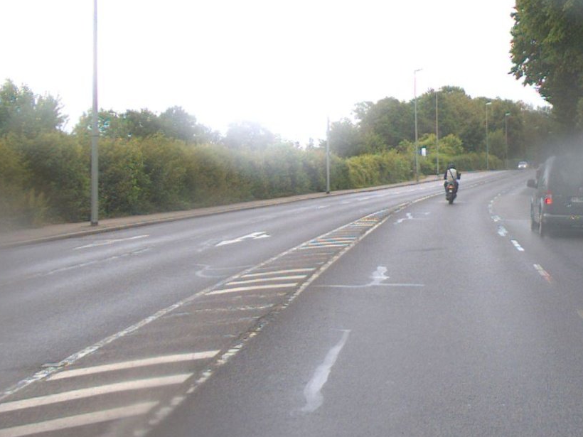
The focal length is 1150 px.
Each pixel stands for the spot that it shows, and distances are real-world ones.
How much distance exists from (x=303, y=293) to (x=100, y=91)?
20265mm

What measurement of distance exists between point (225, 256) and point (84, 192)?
1569cm

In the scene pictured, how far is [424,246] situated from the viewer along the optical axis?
22.2 metres

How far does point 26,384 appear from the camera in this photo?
852 cm

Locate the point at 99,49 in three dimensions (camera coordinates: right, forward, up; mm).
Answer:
(-5345, 33185, 4549)

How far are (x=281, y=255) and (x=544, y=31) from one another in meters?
19.5

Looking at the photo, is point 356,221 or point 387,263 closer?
point 387,263

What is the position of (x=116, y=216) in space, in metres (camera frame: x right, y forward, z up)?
(-5.65, 38.70, 0.09)

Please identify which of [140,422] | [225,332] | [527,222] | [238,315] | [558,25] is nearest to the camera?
[140,422]

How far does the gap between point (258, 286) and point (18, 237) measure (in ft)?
48.2

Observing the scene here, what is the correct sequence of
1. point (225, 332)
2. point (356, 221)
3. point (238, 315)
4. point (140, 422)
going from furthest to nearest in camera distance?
point (356, 221) > point (238, 315) > point (225, 332) > point (140, 422)

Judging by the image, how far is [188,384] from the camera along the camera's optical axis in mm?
8307

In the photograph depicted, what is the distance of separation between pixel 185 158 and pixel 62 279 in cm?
2870

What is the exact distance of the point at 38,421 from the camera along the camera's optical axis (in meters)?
7.22

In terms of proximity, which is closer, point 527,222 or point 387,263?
point 387,263

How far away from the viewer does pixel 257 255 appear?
67.8ft

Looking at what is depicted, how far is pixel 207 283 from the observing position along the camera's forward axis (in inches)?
619

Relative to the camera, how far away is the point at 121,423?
7070 millimetres

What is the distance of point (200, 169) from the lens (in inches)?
1860

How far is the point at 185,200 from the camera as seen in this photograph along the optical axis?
45.5m

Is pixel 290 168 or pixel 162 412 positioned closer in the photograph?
pixel 162 412

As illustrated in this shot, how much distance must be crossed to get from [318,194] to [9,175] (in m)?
37.8

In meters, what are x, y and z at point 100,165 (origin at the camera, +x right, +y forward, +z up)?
(-6.06, 38.07, 1.67)
